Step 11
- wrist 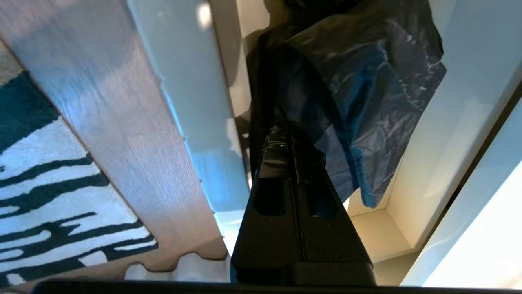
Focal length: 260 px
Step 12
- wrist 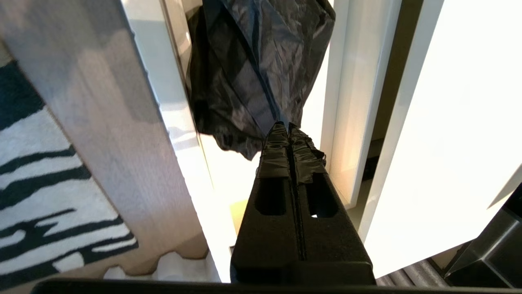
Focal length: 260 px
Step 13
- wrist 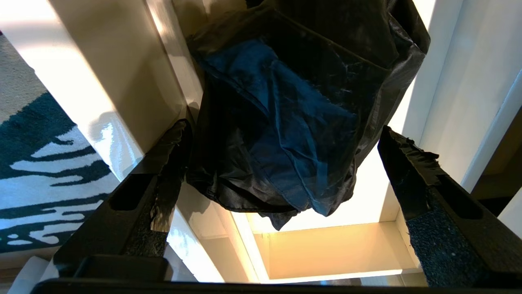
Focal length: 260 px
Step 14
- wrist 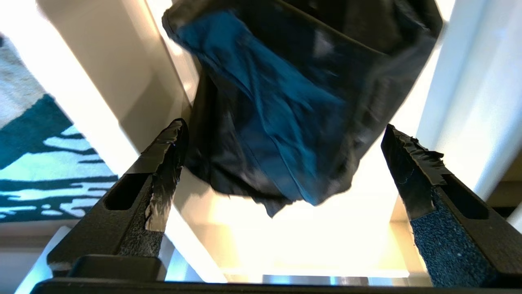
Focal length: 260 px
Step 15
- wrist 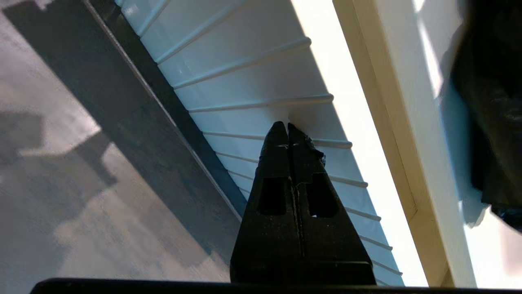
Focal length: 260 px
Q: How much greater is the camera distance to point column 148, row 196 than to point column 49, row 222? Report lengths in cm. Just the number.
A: 7.8
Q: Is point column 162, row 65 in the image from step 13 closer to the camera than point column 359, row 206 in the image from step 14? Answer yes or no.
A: Yes.
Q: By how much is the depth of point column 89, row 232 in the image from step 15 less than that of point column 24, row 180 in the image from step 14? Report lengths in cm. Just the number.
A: 42.1
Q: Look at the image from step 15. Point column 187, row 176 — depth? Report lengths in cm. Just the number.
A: 50.1
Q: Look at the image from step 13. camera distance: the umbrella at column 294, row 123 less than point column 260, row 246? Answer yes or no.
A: Yes.
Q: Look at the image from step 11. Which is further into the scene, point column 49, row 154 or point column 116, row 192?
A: point column 116, row 192
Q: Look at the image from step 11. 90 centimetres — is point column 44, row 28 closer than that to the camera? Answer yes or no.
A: Yes.
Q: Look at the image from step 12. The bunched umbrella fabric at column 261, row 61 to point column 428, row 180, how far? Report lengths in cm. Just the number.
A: 25.6
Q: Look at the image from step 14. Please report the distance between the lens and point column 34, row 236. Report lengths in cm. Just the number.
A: 108.7
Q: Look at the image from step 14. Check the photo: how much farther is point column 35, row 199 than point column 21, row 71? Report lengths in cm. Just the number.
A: 34.4
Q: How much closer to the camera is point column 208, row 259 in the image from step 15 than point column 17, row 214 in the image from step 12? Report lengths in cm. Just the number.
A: 8.5
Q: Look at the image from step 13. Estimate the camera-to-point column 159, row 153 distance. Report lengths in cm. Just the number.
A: 10.5
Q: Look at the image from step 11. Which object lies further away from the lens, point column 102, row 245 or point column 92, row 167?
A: point column 102, row 245
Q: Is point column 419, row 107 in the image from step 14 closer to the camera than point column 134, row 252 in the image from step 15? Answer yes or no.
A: Yes.
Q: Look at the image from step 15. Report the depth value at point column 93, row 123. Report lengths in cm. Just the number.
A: 40.8
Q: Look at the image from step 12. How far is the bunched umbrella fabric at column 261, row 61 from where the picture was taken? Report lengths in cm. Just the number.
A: 18.3
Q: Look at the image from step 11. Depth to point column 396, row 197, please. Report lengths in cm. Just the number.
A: 35.6
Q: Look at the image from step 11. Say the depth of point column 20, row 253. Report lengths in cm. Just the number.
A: 69.4
